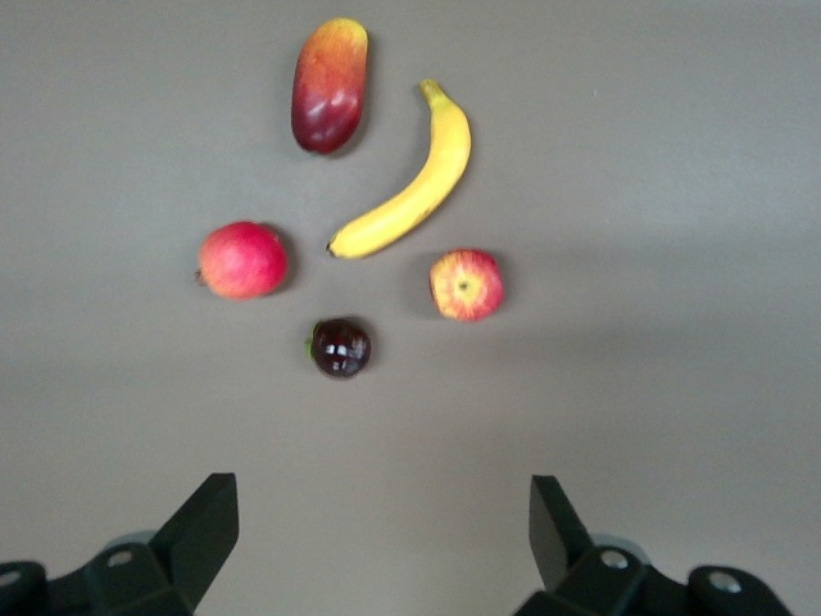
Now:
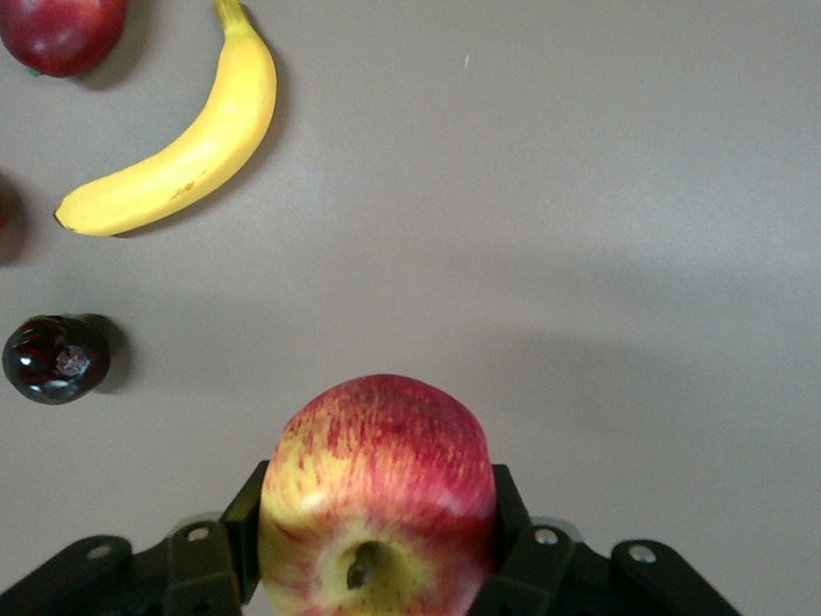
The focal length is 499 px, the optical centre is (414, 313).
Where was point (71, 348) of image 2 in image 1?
[354, 337]
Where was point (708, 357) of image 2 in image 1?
[801, 274]
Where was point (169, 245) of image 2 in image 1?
[399, 258]
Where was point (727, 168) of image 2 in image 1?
[793, 135]
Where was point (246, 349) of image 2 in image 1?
[461, 324]
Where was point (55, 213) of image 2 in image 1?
[330, 246]
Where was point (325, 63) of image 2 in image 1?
[496, 113]
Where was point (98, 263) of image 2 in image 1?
[348, 279]
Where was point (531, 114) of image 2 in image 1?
[645, 123]
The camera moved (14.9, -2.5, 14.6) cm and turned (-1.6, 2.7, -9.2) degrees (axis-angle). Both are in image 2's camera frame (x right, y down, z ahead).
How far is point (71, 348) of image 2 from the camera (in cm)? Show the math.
Match in image 1: (354, 337)
Lens distortion: small
Corrected for the turn = (354, 337) rotated by (1.6, -2.7, 9.2) degrees = (328, 311)
Disparity in x = 328 - 71 = 257 px
Pixels from centre = 328 - 414 = -86 px
Depth = (focal length * move right - pixels from centre * move ahead) / disparity = (499 * 14.9 - (-86) * 14.6) / 257 = (7435.1 - (-1255.6)) / 257 = 8690.7 / 257 = 33.8 cm
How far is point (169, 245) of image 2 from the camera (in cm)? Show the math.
Match in image 1: (399, 258)
Lens distortion: small
Corrected for the turn = (399, 258) rotated by (1.6, -2.7, 9.2) degrees = (386, 240)
Disparity in x = 386 - 169 = 217 px
Pixels from centre = 386 - 414 = -28 px
Depth = (focal length * move right - pixels from centre * move ahead) / disparity = (499 * 14.9 - (-28) * 14.6) / 217 = (7435.1 - (-408.8)) / 217 = 7843.9 / 217 = 36.1 cm
